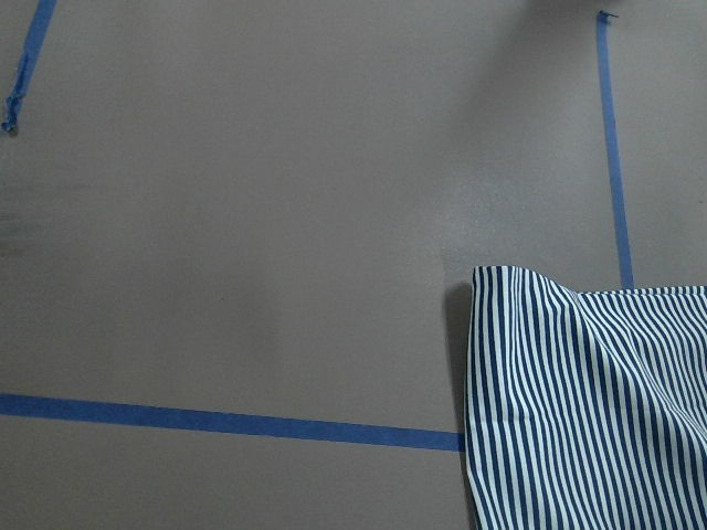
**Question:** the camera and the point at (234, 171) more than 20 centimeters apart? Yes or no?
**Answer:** Yes

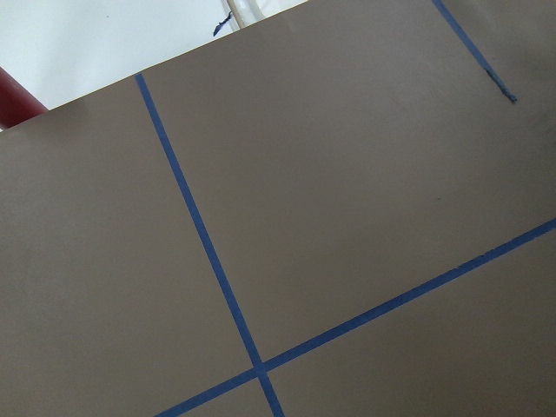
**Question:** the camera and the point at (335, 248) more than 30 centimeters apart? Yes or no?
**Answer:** Yes

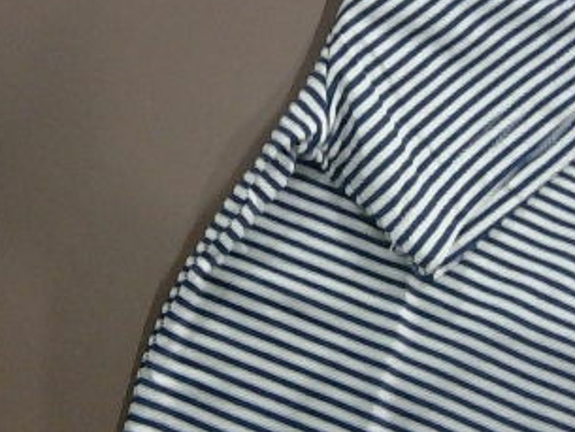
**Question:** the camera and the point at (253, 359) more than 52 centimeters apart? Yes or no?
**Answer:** No

